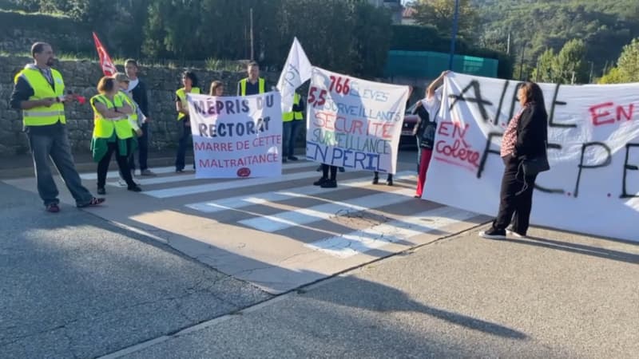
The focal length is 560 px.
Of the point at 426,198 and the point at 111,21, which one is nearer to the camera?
the point at 426,198

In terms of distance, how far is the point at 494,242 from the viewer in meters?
6.52

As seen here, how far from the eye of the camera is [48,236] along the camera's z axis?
5.97 meters

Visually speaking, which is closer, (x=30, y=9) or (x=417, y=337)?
(x=417, y=337)

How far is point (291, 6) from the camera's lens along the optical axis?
20844mm

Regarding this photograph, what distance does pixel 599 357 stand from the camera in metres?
3.87

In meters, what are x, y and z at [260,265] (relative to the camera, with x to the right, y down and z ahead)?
(-0.57, 0.84, 5.49)

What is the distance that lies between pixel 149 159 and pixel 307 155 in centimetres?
436

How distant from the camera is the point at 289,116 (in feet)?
39.7

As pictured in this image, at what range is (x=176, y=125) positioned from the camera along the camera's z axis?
13797mm

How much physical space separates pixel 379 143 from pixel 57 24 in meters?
19.8

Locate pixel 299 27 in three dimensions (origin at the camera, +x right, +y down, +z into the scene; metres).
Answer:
(-0.77, -5.74, 21.22)

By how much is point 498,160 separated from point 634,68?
104 ft

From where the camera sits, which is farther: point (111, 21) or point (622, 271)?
point (111, 21)

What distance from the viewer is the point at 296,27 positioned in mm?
21203

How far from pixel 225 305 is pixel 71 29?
22.4 metres

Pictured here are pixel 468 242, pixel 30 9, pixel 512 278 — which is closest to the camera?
pixel 512 278

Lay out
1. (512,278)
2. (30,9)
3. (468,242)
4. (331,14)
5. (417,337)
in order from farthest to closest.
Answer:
(30,9)
(331,14)
(468,242)
(512,278)
(417,337)

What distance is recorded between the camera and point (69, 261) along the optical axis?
17.2 feet

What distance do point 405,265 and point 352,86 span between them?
3.81 m

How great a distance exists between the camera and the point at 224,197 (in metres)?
8.27

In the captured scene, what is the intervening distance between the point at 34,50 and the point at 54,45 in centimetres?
1819

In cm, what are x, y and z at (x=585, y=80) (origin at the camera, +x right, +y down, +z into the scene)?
(2751, -1030, 5831)
